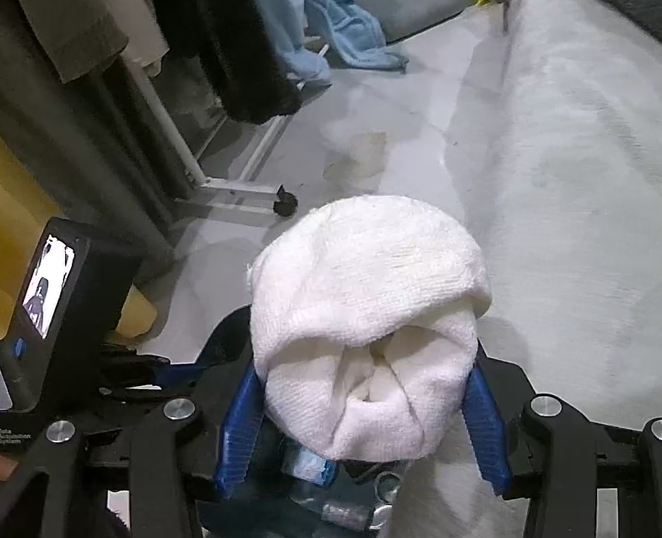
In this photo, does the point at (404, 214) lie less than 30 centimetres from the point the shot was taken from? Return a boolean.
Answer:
True
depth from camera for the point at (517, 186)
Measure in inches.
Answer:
9.8 inches
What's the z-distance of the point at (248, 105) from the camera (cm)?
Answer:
54.5 centimetres
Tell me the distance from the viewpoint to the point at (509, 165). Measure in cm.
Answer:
27.0 centimetres
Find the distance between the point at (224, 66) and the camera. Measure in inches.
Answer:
19.7 inches
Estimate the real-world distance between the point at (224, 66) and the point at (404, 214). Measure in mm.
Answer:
495 millimetres
